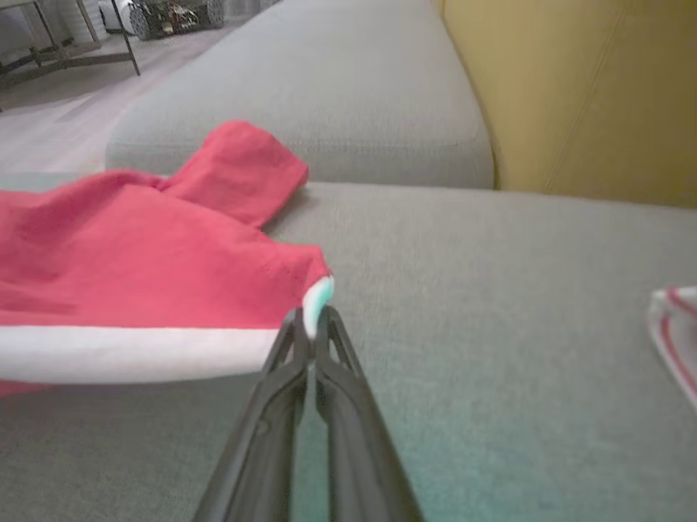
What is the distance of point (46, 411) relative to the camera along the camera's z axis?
0.14 meters

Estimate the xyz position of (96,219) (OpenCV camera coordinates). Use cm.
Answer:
(-13.1, -2.2, 17.5)

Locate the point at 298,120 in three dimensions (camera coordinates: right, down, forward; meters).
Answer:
(-0.067, -0.183, 0.478)

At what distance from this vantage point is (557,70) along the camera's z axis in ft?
1.29

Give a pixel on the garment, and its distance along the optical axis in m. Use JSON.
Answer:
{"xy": [82, 253], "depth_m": 0.166}

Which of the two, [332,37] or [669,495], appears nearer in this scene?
[669,495]

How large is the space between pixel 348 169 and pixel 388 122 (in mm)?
77

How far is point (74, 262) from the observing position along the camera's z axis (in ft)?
0.54

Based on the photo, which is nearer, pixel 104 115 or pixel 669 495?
pixel 669 495

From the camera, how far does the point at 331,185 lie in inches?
12.08

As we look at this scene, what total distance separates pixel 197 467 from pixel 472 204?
9.78 inches

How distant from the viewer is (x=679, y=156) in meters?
0.38

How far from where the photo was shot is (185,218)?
16.4cm

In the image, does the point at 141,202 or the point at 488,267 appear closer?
the point at 141,202

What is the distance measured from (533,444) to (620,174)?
365mm

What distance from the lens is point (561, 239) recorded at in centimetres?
24.8

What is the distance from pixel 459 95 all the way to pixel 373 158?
0.19 meters

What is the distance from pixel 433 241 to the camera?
0.24 meters
